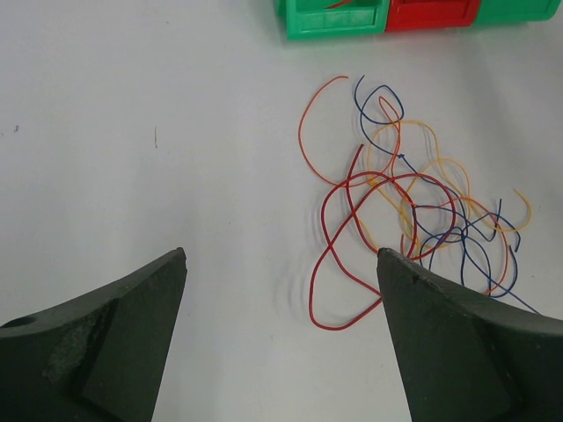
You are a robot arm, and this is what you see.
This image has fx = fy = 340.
Pixel (x=15, y=70) lies at roughly 36.4 cm from the camera.
From where the picture was taken, pixel (x=235, y=227) is about 36.2 cm away.
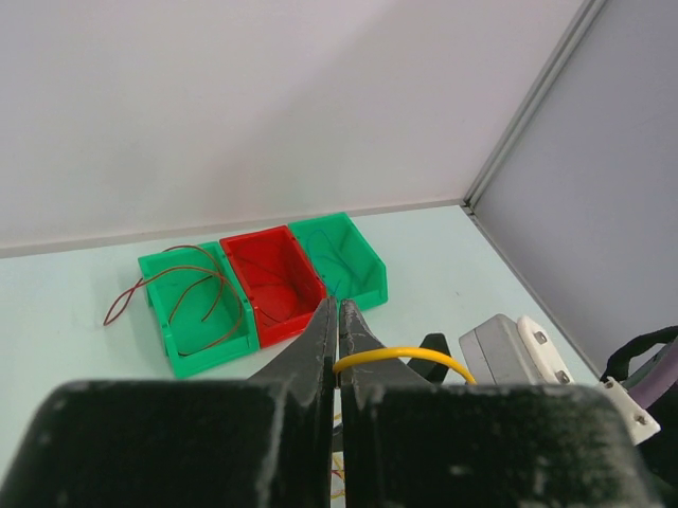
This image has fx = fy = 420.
Pixel (x=388, y=168) lies at roughly 87.7 cm from the camera.
From where the picture was taken, pixel (x=477, y=338) is about 19.3 cm away.
